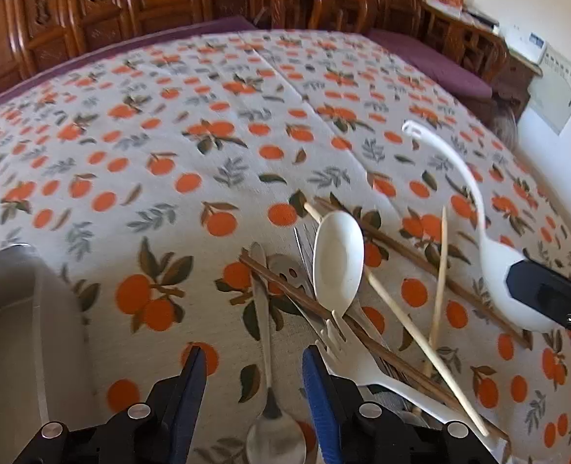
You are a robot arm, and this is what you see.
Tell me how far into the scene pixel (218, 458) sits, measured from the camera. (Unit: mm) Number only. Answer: 115
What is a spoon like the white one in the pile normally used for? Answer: It is normally used for scooping up and eating food.
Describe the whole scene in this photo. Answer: A loose pile of utensils, including spoons and thin wooden sticks, lies on a table covered with a patterned cloth. Dark gripper fingers reach in from the bottom edge, and part of a pale container is at the left. Wooden chairs with dark seats stand behind the table.
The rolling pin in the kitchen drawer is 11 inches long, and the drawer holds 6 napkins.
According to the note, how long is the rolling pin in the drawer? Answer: 11 inches
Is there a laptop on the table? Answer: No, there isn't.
